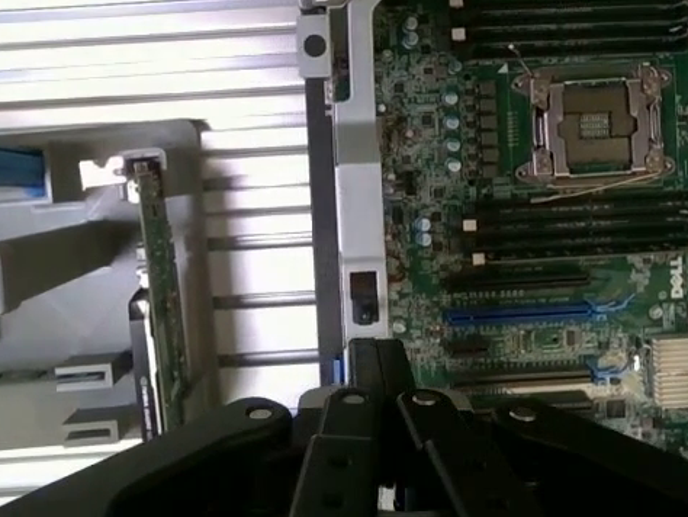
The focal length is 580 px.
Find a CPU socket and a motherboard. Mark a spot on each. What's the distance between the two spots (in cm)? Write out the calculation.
CPU socket: at (594, 122), depth ≈ 35.5 cm
Motherboard: at (591, 151), depth ≈ 35.5 cm
Gap across the image ≈ 1.8 cm
Depth gap = 35.5 − 35.5 = 0.0 cm
Straight-line distance = √(gap across the image² + depth gap²) = √(1.8² + 0.0²) = 1.8 cm
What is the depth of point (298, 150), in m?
0.377
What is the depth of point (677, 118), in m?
0.358
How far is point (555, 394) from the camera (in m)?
0.360
